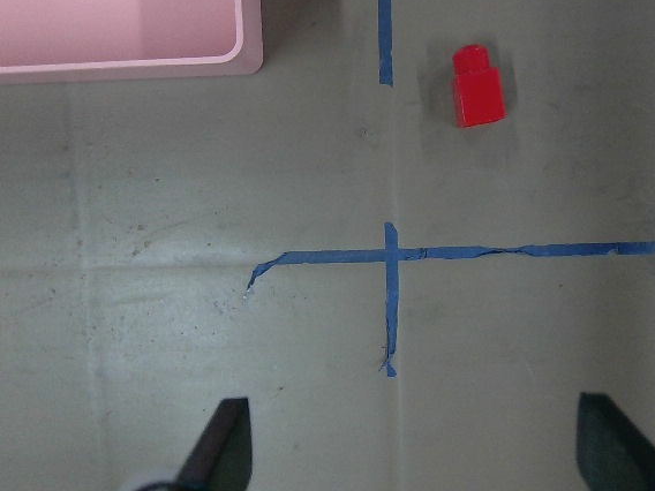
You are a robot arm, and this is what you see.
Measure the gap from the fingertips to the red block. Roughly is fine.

28 cm

